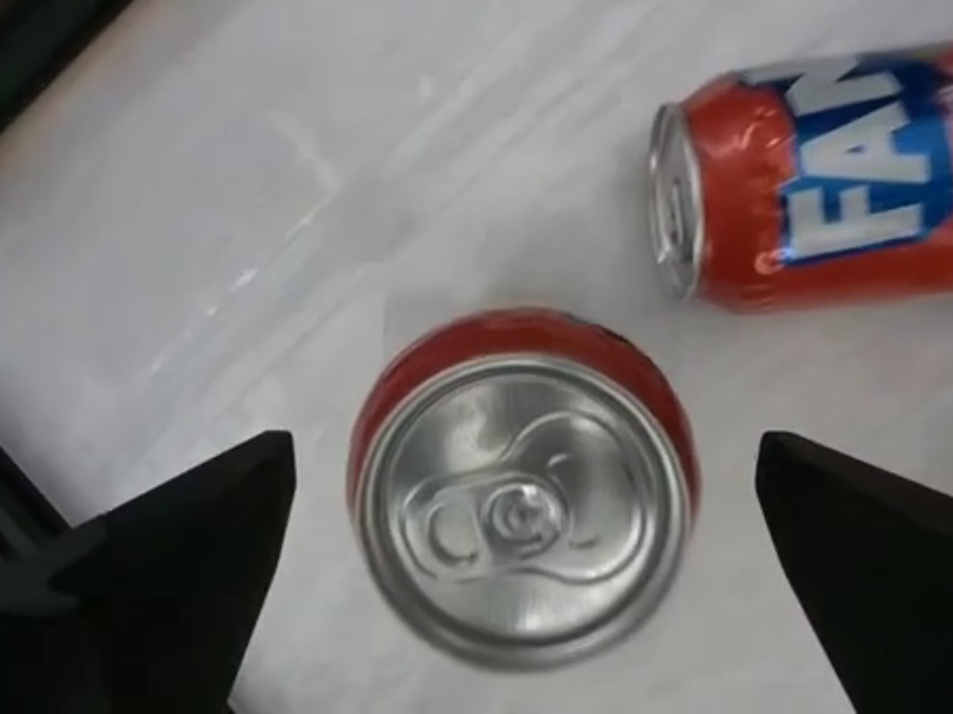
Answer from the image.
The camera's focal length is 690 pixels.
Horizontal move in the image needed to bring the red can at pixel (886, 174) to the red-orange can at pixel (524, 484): left.
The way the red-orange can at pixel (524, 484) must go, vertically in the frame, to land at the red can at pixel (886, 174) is up.
